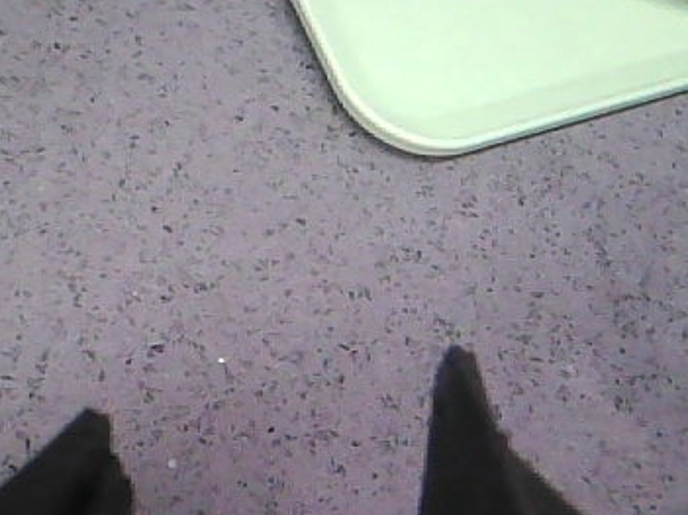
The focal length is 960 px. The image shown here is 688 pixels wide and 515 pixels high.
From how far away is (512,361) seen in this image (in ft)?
0.974

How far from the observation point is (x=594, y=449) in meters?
0.292

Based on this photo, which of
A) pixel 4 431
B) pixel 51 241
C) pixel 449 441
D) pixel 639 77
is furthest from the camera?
pixel 639 77

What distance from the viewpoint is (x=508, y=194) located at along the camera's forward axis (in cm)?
32.2

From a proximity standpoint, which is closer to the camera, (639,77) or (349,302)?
(349,302)

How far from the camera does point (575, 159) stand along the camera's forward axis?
336 mm

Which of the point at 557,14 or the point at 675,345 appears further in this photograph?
the point at 557,14

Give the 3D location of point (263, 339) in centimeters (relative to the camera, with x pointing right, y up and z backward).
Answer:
(-2.3, -2.4, -27.7)

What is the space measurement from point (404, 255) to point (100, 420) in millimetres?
197

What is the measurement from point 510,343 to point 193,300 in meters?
0.099

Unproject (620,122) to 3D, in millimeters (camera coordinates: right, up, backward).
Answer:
(98, 48, -349)

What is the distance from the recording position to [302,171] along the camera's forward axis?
30.4 cm

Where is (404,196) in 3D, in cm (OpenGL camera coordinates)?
(1.9, 2.0, -31.1)

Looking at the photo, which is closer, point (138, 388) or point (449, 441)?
point (449, 441)

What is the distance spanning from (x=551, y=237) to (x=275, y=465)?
4.79 inches

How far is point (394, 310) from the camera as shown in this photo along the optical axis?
29.3cm

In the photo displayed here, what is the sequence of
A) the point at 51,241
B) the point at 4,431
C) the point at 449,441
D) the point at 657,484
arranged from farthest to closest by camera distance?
the point at 657,484
the point at 51,241
the point at 4,431
the point at 449,441

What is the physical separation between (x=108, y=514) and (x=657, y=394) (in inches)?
9.17

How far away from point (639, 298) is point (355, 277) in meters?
0.096

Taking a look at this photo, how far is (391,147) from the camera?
317 mm

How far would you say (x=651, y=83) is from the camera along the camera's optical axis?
354mm

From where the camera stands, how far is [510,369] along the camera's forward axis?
0.969ft
